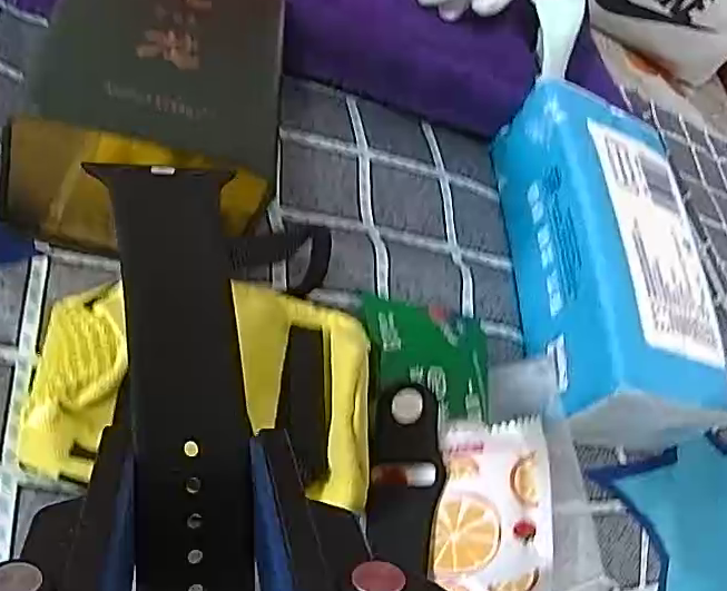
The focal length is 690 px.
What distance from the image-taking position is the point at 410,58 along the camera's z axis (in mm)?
301

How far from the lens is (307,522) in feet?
0.307

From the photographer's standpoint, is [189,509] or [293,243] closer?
[189,509]

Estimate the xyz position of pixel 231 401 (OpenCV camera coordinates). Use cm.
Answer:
(-2.2, 1.8, 11.6)

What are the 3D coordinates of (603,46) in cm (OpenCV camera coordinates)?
(21.1, -20.1, 52.4)

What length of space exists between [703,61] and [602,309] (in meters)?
0.444

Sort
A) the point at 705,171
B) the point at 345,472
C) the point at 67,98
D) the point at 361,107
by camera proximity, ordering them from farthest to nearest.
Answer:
the point at 705,171 > the point at 361,107 > the point at 345,472 > the point at 67,98

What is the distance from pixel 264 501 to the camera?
0.102 m

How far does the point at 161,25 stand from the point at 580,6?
28.1 centimetres

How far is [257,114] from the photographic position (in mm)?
197

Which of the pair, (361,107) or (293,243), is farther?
(361,107)

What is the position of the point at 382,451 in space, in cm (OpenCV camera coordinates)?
(0.7, 5.0, 21.8)

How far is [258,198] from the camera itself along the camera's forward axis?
0.197 metres

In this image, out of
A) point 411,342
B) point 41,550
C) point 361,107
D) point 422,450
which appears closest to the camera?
point 41,550

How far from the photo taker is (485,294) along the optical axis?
11.75 inches

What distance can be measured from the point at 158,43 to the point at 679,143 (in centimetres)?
44.7

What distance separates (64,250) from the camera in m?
0.211

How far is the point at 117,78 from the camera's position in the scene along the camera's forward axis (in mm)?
179

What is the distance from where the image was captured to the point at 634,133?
323 millimetres

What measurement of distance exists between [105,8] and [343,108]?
140 millimetres

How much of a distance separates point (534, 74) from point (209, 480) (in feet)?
1.177

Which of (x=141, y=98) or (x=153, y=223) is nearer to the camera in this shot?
(x=153, y=223)

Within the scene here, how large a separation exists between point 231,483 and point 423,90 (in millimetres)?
246
